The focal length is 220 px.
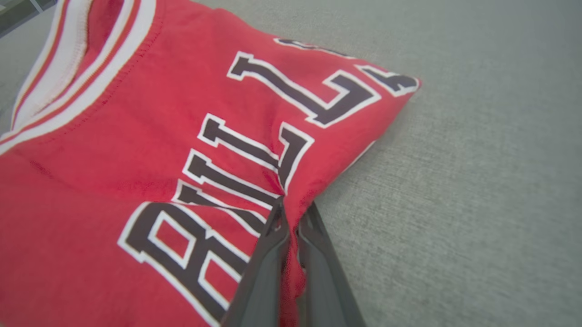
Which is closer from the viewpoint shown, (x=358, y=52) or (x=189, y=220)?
(x=189, y=220)

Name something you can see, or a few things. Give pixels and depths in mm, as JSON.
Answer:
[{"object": "red cloth", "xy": [291, 200], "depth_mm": 83}]

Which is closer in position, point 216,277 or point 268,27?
point 216,277

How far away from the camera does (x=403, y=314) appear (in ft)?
0.252

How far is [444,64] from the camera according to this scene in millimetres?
131

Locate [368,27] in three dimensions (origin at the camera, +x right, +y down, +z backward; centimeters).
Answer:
(5.7, -11.0, -15.9)

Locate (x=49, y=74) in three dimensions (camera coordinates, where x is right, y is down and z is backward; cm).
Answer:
(-15.2, -6.7, -13.4)

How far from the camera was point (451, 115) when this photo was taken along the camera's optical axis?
0.366 ft

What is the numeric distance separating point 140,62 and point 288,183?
11.2 cm

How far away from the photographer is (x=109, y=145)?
11.1 centimetres

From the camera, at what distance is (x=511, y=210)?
0.283ft

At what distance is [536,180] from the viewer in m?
0.090

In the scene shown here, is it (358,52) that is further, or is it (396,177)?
(358,52)

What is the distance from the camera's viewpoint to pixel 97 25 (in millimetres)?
131

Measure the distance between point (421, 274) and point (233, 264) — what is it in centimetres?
6.9

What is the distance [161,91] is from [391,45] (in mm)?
143

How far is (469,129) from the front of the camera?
0.106m

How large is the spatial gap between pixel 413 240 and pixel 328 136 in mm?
53
